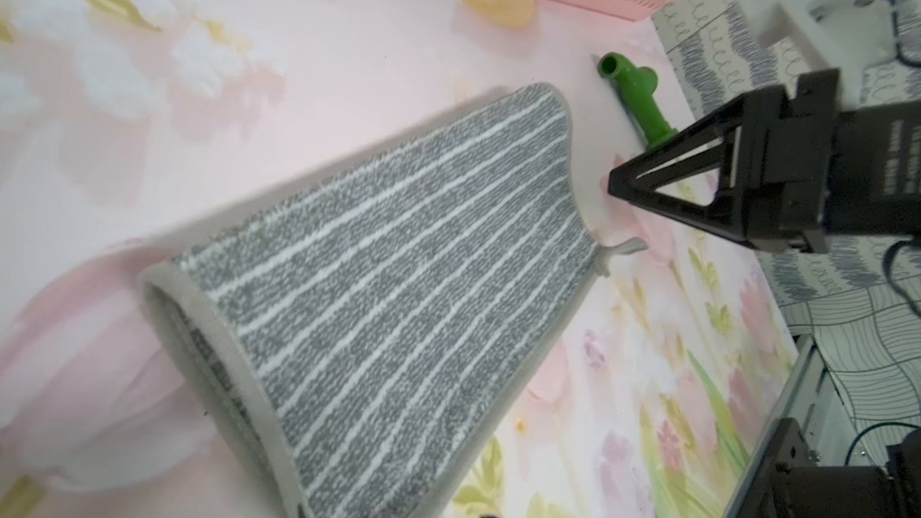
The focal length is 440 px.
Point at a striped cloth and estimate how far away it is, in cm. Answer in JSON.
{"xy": [360, 317], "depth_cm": 17.1}
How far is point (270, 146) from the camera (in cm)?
18.5
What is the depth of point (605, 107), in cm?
39.3
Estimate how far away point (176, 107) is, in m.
0.167
